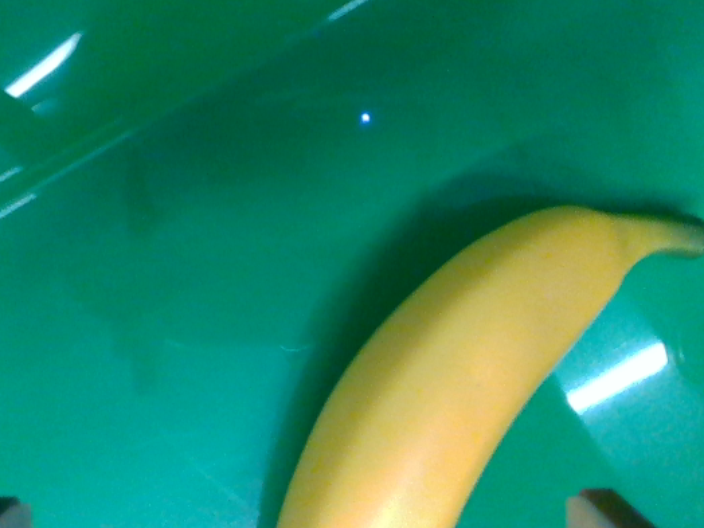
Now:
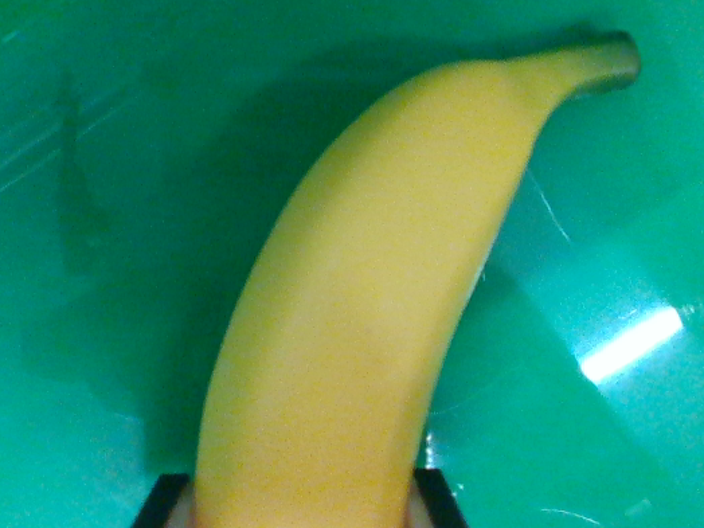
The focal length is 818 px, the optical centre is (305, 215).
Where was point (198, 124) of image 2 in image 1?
[289, 189]
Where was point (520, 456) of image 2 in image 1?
[517, 462]
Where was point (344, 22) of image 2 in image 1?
[407, 120]
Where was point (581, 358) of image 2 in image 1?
[569, 390]
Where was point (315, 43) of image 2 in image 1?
[383, 134]
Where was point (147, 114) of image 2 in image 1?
[252, 179]
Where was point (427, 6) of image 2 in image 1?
[471, 112]
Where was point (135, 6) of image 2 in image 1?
[250, 98]
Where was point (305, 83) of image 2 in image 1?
[373, 164]
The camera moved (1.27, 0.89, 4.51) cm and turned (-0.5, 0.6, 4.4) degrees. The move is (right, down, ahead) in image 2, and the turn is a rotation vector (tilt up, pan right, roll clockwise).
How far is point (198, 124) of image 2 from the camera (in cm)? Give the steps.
Same point in image 1: (289, 189)
Lens distortion: small
Corrected for the turn = (289, 189) rotated by (0.5, -0.6, -4.4) degrees = (278, 183)
Disparity in x = 278 - 198 = 80 px
Pixels from centre = 278 - 305 = -27 px
Depth = (focal length * move right - pixels from centre * move ahead) / disparity = (818 * 1.27 - (-27) * 4.51) / 80 = (1038.86 - (-121.77)) / 80 = 1160.63 / 80 = 14.5 cm
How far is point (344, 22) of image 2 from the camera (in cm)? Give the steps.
Same point in image 1: (407, 120)
Lens distortion: small
Corrected for the turn = (407, 120) rotated by (0.5, -0.6, -4.4) degrees = (391, 106)
Disparity in y = 106 - 22 = 84 px
Pixels from centre = 106 - 215 = -109 px
Depth = (focal length * move down - pixels from centre * move ahead) / disparity = (818 * 0.89 - (-109) * 4.51) / 84 = (728.02 - (-491.59)) / 84 = 1219.61 / 84 = 14.5 cm
